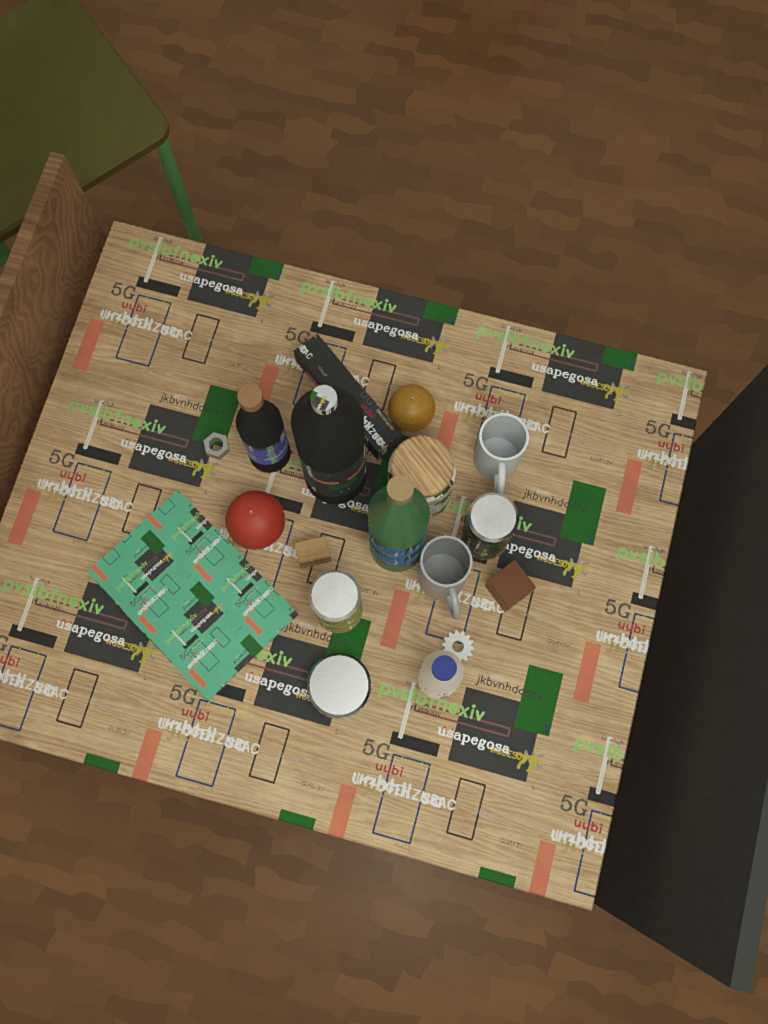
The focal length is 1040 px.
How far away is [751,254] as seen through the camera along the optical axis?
2463 mm

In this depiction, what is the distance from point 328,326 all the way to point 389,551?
398mm

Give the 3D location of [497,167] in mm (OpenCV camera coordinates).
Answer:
(275, -835, 2519)

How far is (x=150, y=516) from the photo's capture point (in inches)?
57.00

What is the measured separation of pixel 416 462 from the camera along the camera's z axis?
52.92 inches

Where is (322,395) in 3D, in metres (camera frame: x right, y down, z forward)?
(-0.069, -0.131, 1.172)

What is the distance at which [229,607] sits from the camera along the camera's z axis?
1417mm

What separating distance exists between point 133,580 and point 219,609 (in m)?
0.126

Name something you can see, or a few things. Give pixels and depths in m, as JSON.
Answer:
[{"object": "bottle", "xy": [398, 525], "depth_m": 1.230}, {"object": "block", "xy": [312, 552], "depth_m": 1.408}]

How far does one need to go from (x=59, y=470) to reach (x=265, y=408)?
368mm

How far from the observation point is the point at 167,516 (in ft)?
4.750

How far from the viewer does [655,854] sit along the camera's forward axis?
136.9cm

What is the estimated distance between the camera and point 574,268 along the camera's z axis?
96.61 inches

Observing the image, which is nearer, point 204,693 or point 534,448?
point 204,693

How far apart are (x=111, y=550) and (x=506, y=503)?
54.7cm

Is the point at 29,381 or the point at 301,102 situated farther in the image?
the point at 301,102

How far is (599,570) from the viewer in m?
1.440

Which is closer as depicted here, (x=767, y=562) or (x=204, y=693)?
(x=767, y=562)
